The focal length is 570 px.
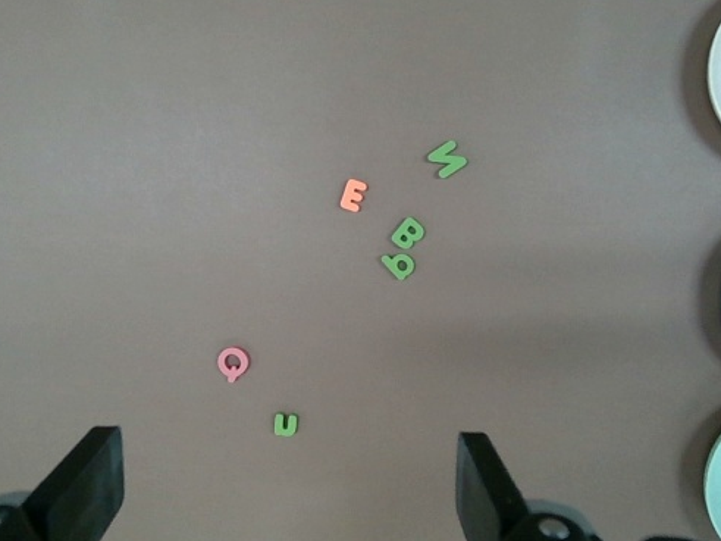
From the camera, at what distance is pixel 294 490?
0.64 m

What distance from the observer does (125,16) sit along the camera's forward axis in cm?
57.9

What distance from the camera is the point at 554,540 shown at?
10.6 cm

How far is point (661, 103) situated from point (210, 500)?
648 millimetres

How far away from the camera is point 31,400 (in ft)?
2.05

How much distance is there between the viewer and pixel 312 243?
2.000 ft

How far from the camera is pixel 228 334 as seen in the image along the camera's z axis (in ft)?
2.04

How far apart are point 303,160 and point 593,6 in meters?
0.34

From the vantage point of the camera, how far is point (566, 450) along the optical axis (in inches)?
25.19

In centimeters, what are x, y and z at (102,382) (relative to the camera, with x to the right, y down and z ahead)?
(-28.9, 12.6, 62.5)

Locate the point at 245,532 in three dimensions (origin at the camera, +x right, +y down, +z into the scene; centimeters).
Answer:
(-13.0, 29.6, 64.7)

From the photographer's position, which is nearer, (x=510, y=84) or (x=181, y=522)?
(x=510, y=84)

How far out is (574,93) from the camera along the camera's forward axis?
1.953 ft

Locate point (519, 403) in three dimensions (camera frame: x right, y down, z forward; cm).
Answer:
(17.1, 14.3, 63.3)

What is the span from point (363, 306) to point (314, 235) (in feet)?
0.30

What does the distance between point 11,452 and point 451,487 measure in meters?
0.50

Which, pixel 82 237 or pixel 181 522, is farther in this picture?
pixel 181 522

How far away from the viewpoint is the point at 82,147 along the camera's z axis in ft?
1.95

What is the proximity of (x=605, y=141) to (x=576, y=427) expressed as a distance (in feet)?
1.00

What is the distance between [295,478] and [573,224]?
0.41 metres
